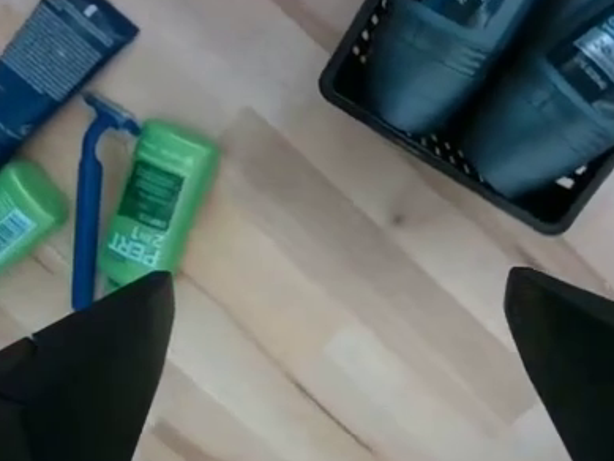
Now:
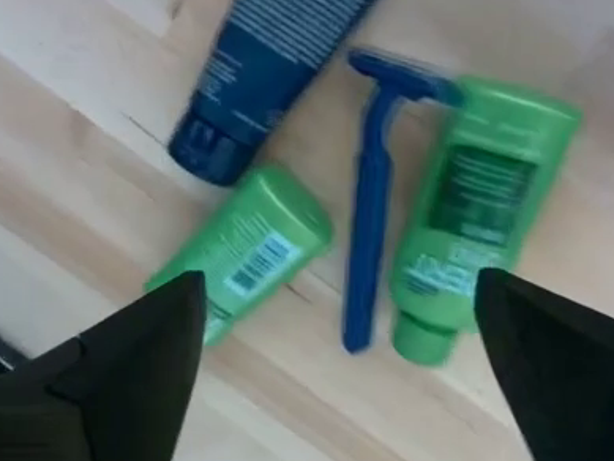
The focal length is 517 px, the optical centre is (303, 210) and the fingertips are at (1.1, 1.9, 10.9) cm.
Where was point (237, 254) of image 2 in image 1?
out of view
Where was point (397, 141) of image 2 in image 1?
[106, 154]
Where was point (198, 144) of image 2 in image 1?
out of view
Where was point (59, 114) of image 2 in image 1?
out of view
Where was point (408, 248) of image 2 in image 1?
[109, 228]
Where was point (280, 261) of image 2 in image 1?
[20, 231]
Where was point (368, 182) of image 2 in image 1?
[86, 180]
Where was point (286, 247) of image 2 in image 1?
[25, 221]
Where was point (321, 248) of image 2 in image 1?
[52, 224]
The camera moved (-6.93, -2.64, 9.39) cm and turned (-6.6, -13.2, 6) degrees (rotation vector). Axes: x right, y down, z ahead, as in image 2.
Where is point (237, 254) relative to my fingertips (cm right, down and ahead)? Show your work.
In image 1: out of view, so can't triangulate
Estimated depth ≈ 18.3 cm
Right of the camera = (x - centre x) × depth / focal length = (237 - 303) × 18.3 / 517 = -2.3 cm
Down from the camera = (y - centre y) × depth / focal length = (254 - 210) × 18.3 / 517 = 1.6 cm
Offset = (right, down, depth) - fingertips = (-2.3, 1.6, 18.3) - (1.1, 1.9, 10.9) = (-3.4, -0.3, 7.4) cm
Between the fingers? no
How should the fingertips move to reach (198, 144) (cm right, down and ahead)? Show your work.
In image 1: out of view, so can't triangulate
Estimated depth ≈ 17.2 cm
Right of the camera = (x - centre x) × depth / focal length = (198 - 303) × 17.2 / 517 = -3.5 cm
Down from the camera = (y - centre y) × depth / focal length = (144 - 210) × 17.2 / 517 = -2.2 cm
Offset = (right, down, depth) - fingertips = (-3.5, -2.2, 17.2) - (1.1, 1.9, 10.9) = (-4.6, -4.1, 6.3) cm
Between the fingers? no
